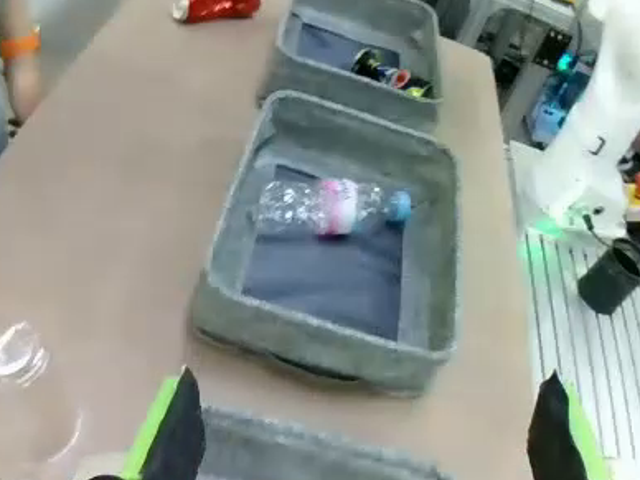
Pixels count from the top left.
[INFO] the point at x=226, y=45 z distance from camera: 81.3 cm
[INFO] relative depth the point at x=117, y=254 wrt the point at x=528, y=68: -143.5 cm
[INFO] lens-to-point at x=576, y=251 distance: 96.8 cm
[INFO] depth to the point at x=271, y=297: 55.2 cm
